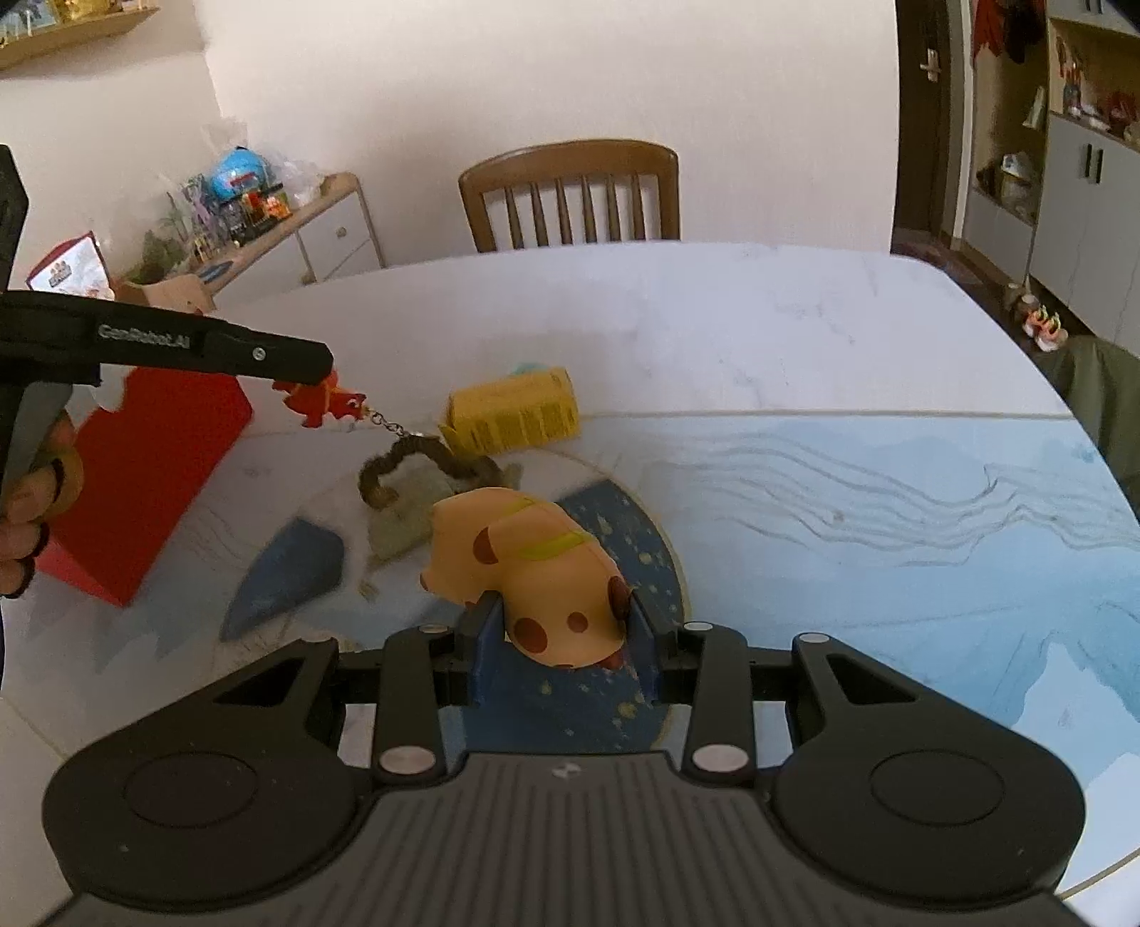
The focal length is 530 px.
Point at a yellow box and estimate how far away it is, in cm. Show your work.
Pixel: (528, 410)
Endpoints: (439, 428), (575, 400)
Apparent size = sqrt((575 - 439)**2 + (428 - 400)**2) = 139 px
True size ~ 7.7 cm
Depth = focal length * true size / apparent size = 530 * 7.7 / 139 = 29.4 cm
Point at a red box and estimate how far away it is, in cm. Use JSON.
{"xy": [148, 455], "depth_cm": 29.0}
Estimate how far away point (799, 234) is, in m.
1.047
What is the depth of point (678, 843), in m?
0.042
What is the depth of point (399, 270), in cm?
57.0
